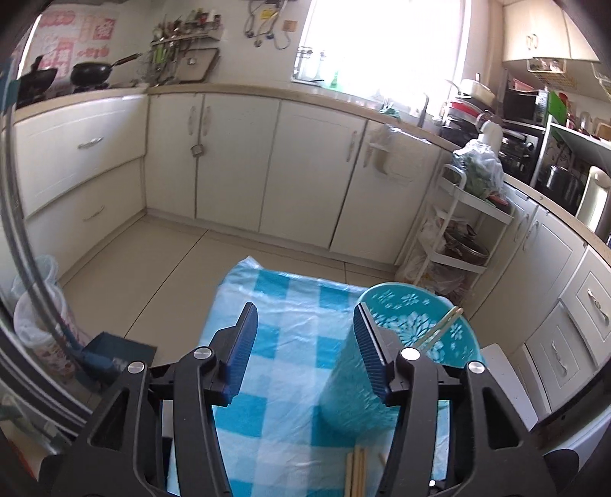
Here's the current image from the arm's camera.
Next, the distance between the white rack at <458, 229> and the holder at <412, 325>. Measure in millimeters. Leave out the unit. 968
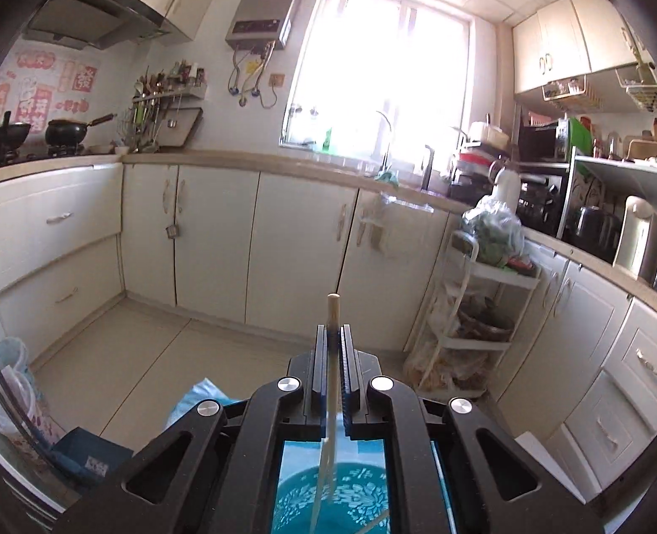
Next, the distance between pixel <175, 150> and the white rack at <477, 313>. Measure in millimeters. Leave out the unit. 1731
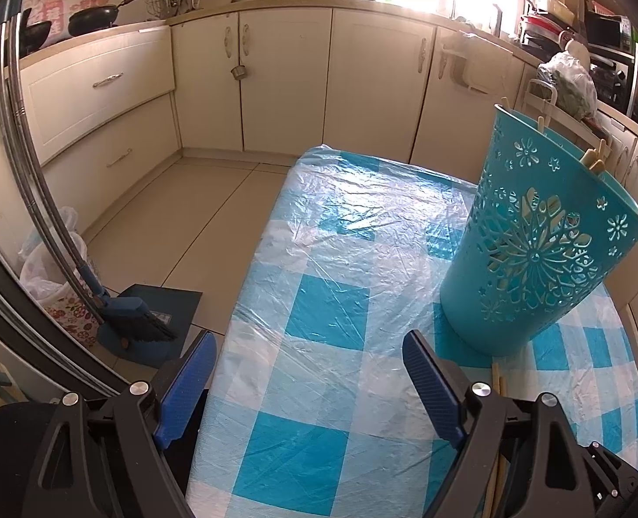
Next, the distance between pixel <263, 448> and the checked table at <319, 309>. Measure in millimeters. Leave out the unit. 105
